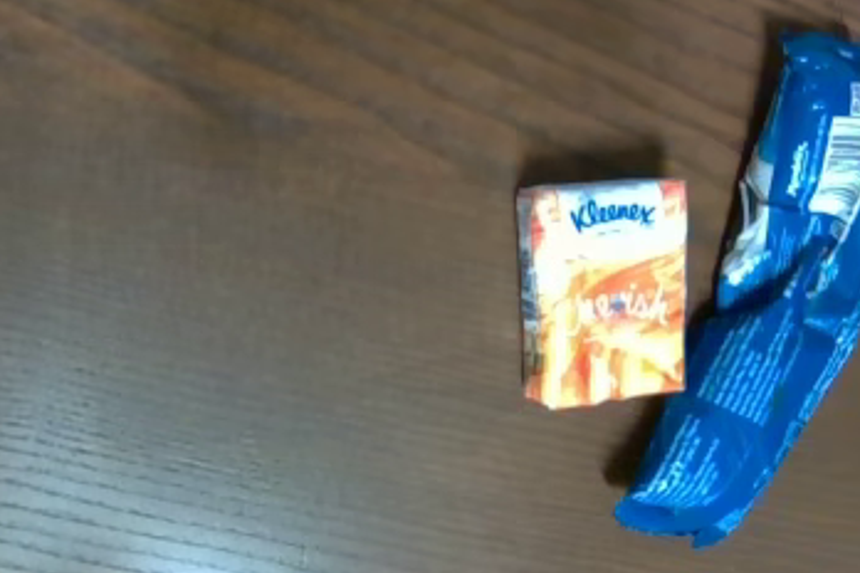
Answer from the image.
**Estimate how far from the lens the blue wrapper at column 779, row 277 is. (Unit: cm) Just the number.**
28.6

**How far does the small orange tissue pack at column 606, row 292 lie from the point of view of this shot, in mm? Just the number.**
267

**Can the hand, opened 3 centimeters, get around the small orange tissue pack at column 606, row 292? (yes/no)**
No.

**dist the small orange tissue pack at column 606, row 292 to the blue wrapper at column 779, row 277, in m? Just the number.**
0.071

